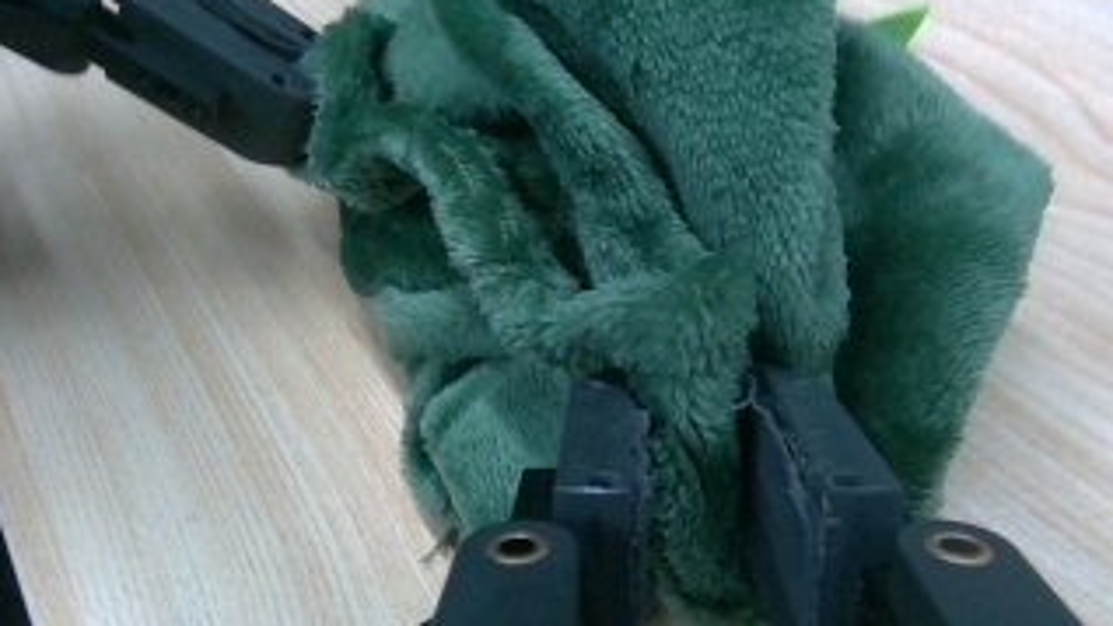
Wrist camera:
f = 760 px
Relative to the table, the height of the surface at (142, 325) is 0.000 metres.
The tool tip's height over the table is 0.038 metres.
